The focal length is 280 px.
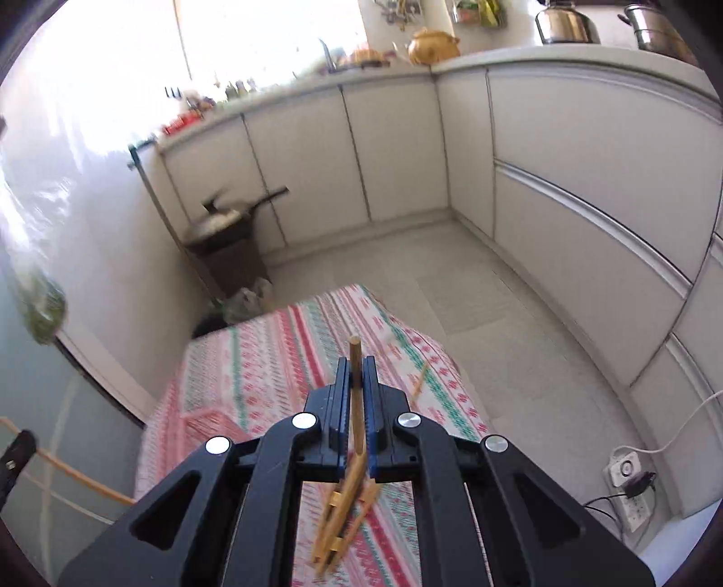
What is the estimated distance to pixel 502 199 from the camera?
31.98 inches

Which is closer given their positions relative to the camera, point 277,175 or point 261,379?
point 261,379

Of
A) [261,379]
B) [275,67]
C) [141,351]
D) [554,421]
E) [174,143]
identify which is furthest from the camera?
[275,67]

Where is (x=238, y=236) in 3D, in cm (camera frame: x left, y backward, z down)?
(42.5, -91.8, -22.2)

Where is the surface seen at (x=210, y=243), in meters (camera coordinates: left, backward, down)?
(0.507, -0.856, -0.191)

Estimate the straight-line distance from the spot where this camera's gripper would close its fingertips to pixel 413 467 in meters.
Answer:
0.07

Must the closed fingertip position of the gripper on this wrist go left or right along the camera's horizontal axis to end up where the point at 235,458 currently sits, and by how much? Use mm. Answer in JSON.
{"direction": "left", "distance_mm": 37}

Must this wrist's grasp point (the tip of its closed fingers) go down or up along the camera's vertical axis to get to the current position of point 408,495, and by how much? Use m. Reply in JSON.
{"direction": "down", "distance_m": 0.208}

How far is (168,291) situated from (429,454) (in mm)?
1059

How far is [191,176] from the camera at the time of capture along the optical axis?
95.4 centimetres

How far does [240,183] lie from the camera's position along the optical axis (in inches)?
40.64

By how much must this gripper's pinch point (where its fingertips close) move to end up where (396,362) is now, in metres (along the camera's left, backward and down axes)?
(-0.064, -0.319, 0.068)

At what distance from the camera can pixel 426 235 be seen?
4.141 ft

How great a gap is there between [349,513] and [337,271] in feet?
3.26

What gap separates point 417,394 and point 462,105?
0.99 m

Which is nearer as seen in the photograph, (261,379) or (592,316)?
(261,379)

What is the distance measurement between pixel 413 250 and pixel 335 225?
374 millimetres

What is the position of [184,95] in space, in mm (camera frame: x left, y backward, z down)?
(984, -1028, -1161)

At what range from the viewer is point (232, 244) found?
0.92 metres

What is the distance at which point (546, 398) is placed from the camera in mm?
555

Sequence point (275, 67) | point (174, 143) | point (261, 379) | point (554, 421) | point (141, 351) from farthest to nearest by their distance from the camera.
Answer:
point (275, 67), point (174, 143), point (141, 351), point (554, 421), point (261, 379)

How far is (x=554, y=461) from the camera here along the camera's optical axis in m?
0.43

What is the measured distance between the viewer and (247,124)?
88.7 centimetres

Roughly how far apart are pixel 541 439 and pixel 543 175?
0.66 m

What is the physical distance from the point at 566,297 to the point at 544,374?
225mm

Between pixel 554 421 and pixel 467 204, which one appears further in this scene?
pixel 467 204

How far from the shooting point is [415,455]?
0.07 m
